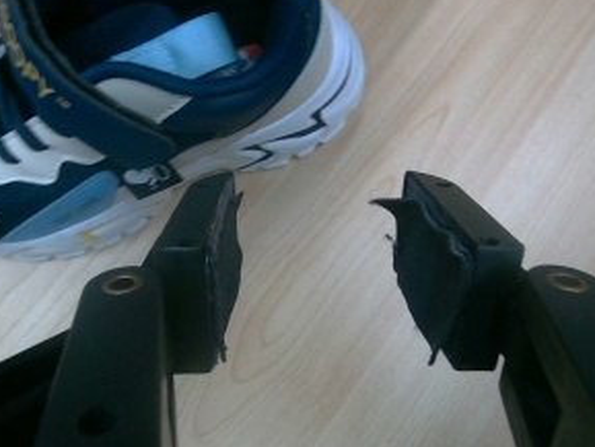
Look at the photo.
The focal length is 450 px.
- How far is point x=507, y=101 from me, looking through this camera (centimeters)? Return JSON.
- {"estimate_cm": 23.3}
- Camera distance of point x=278, y=188 (centimeters)? Return JSON.
- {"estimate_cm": 22.2}
- From the camera's point of view, is point x=118, y=295 or point x=377, y=69 farther away? Return JSON.
- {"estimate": "point x=377, y=69"}
- Is point x=526, y=229 more than 30 centimeters from where the picture was taken? Return JSON.
- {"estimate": false}
- How far is point x=406, y=64 from me, looking through this camera (centimeters)? Return JSON.
- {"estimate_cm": 23.3}
- Measure how far point x=118, y=295 and point x=507, y=101 are from each other. (in centimeters) Return JSON.
- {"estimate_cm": 22.6}
